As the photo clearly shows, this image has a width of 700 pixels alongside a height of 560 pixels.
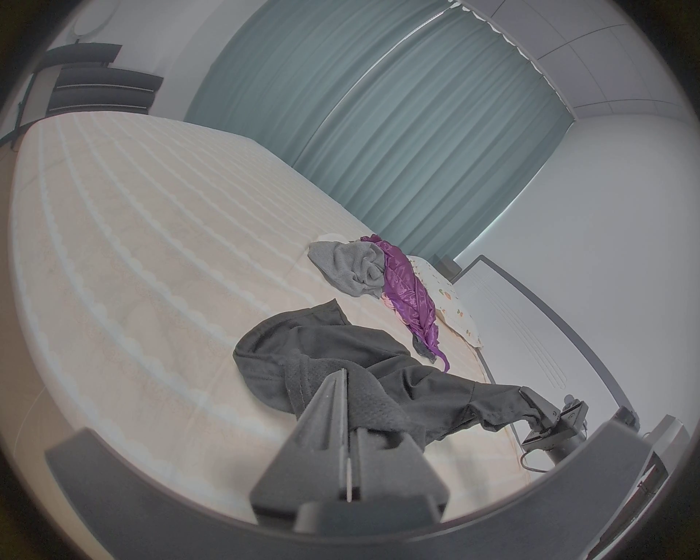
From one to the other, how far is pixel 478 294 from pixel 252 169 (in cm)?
145.3

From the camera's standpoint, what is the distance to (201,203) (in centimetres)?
31.5

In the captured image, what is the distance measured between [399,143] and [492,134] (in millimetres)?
857

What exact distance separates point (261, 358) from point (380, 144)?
1.689 metres

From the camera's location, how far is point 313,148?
140.3 cm

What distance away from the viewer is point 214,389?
5.89 inches

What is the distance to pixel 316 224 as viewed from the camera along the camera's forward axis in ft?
2.152

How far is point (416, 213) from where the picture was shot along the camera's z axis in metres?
1.552

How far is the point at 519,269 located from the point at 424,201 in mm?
930

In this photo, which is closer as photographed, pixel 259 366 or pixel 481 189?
pixel 259 366

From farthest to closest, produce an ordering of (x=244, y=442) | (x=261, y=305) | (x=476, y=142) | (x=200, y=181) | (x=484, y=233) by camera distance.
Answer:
(x=484, y=233) > (x=476, y=142) > (x=200, y=181) > (x=261, y=305) > (x=244, y=442)

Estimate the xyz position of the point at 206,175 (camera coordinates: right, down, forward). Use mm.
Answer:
(-385, -281, 393)

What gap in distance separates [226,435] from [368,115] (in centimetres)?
186.6

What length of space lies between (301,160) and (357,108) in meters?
0.652

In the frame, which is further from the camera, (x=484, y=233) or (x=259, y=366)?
(x=484, y=233)

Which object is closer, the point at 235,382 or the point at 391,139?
the point at 235,382

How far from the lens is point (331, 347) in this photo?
26.2 cm

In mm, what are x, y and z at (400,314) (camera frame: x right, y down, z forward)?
(156, 104, 564)

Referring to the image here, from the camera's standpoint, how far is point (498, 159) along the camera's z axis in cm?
120.6

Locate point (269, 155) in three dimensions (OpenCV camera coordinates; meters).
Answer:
(-0.529, -0.826, 1.056)

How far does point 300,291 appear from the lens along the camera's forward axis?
0.349m

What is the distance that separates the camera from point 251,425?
0.484 feet

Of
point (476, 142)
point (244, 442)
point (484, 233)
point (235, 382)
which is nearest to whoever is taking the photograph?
point (244, 442)
